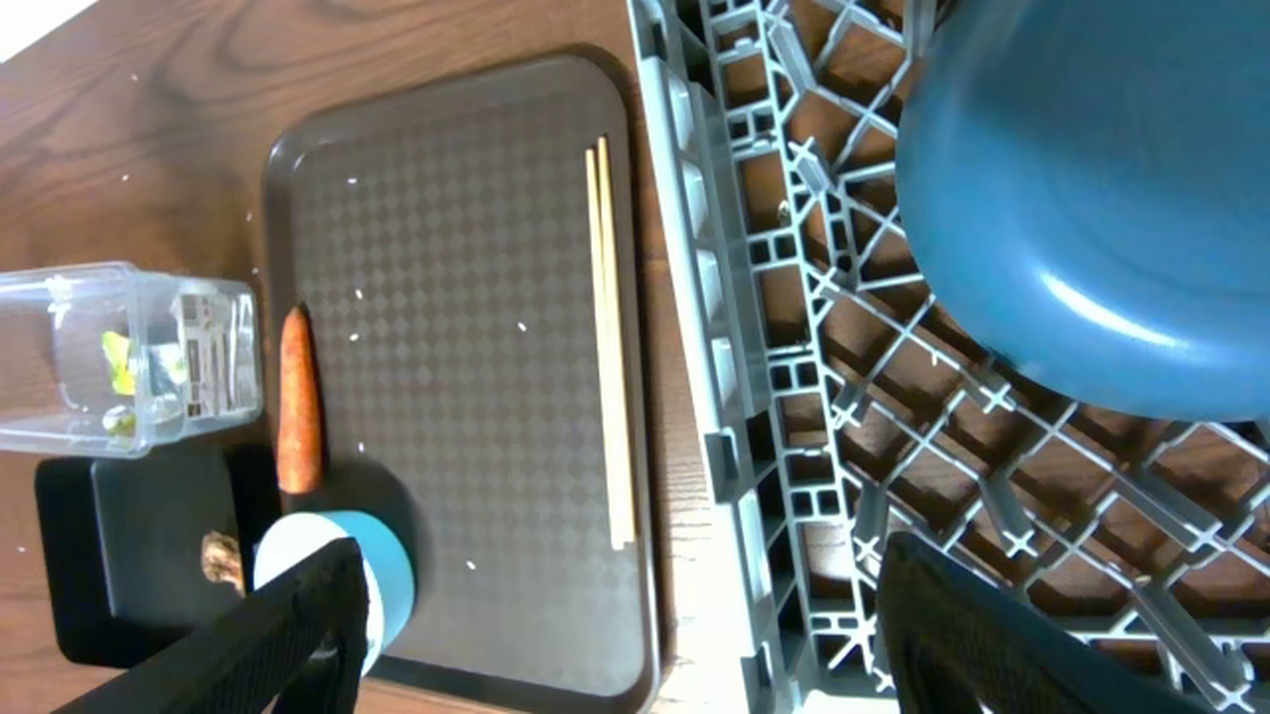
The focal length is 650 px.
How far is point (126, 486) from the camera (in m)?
0.591
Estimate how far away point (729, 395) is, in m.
0.284
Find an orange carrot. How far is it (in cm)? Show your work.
Pixel: (298, 409)
Opposite edges: (298, 308), (298, 492)
Apparent span = 492 - 308 = 184 px
True span ≈ 13.6 cm
Depth = focal length * true span / apparent span = 650 * 13.6 / 184 = 48.0 cm
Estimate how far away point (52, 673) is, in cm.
66.1
